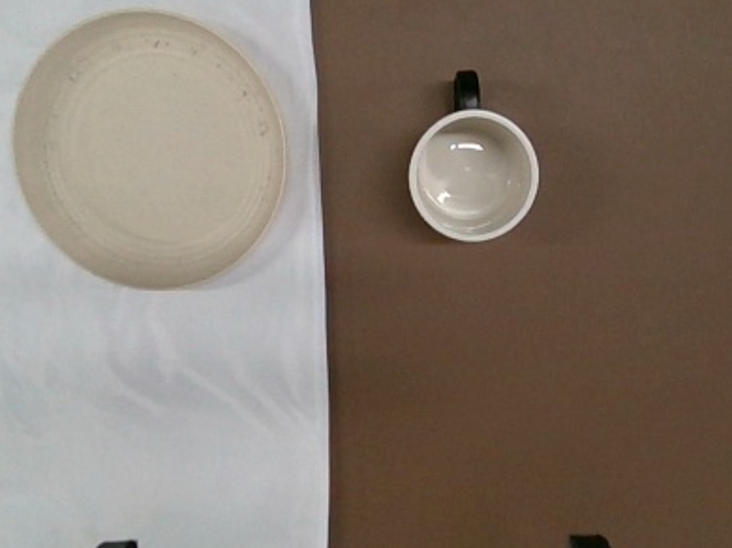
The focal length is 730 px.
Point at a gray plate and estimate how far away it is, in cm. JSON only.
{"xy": [152, 151], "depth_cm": 61.1}
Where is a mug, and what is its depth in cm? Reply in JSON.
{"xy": [472, 177], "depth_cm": 60.5}
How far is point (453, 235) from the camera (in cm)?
56.5
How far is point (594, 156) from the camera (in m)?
0.608
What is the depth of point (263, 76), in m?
0.601
